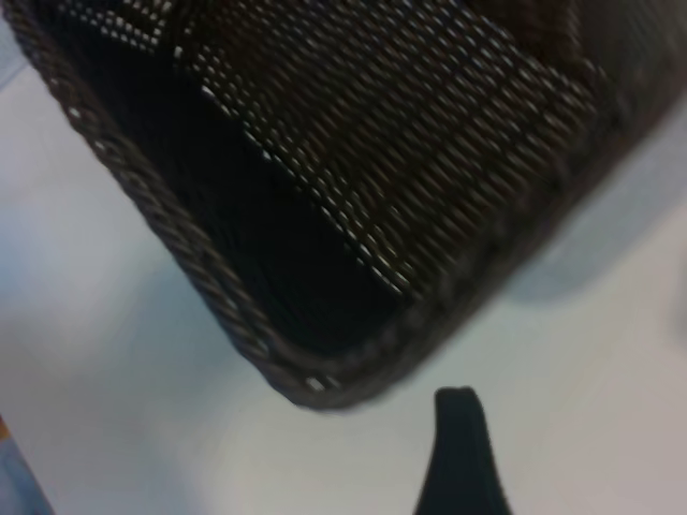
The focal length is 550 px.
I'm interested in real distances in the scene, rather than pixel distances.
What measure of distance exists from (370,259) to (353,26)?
172 mm

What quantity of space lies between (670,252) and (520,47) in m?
0.155

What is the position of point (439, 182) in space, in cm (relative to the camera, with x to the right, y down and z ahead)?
(5.8, -3.9, 35.0)

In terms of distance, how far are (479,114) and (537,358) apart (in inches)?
6.10

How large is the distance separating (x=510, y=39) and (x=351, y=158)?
127mm

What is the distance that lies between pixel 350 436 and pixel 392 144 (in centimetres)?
18.6

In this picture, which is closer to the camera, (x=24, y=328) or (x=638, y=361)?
(x=638, y=361)

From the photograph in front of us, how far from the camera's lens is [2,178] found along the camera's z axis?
1.507ft

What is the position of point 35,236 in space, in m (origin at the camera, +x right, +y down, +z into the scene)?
(-0.242, -0.007, 0.432)

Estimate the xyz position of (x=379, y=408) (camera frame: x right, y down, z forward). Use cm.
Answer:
(1.9, 9.8, 33.1)

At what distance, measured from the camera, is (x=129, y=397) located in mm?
371

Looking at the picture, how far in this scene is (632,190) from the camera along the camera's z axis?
0.338 meters

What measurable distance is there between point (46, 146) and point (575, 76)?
40.6cm

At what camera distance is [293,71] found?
39.9cm

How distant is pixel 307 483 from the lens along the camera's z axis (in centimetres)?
32.7

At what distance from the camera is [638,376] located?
30.5 centimetres

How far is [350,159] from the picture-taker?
0.369 meters

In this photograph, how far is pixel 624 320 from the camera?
316 mm

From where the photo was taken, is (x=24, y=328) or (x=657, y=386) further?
(x=24, y=328)

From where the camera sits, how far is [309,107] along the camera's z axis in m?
0.387

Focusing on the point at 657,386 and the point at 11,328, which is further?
the point at 11,328
